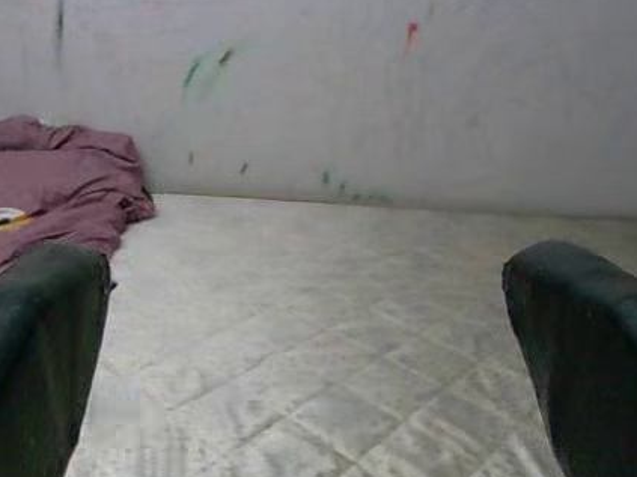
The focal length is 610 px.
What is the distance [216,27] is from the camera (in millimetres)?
1217

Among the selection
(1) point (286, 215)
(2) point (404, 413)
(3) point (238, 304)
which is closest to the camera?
(2) point (404, 413)

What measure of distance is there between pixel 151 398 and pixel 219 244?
1.447 ft

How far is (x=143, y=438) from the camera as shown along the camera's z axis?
64.3 cm

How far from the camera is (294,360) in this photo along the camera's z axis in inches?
31.61

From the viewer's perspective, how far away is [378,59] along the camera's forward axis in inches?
50.27

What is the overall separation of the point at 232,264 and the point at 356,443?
447mm

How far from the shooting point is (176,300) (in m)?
0.910

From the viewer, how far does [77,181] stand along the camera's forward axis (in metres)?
1.118

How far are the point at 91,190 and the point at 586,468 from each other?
1.129m

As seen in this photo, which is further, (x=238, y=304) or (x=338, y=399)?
(x=238, y=304)

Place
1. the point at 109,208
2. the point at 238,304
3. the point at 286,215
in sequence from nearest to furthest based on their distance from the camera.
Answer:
1. the point at 238,304
2. the point at 109,208
3. the point at 286,215

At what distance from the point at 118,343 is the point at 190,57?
67.4cm

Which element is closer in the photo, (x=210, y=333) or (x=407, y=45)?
(x=210, y=333)

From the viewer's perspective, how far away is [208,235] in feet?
3.730

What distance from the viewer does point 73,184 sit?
1.109 meters

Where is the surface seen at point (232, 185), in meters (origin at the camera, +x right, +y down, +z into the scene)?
(-0.190, -0.116, 1.346)

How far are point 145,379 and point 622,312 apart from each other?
28.22 inches

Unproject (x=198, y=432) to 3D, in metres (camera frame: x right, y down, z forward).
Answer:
(-0.131, 0.211, 0.662)

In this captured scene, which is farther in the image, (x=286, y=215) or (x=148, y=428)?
(x=286, y=215)

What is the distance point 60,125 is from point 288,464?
0.926 m

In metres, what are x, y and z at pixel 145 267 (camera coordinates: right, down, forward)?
(-0.286, 0.047, 0.995)

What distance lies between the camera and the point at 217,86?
1.261 m
